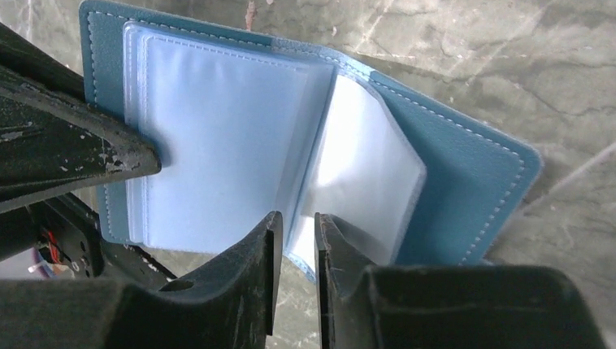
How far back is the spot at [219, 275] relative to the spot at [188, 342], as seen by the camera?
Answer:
3.0 cm
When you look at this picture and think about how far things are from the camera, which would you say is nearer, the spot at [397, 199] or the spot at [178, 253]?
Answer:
the spot at [397, 199]
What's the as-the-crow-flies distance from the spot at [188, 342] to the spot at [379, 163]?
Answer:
8.5 cm
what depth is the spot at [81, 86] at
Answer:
12.0 cm
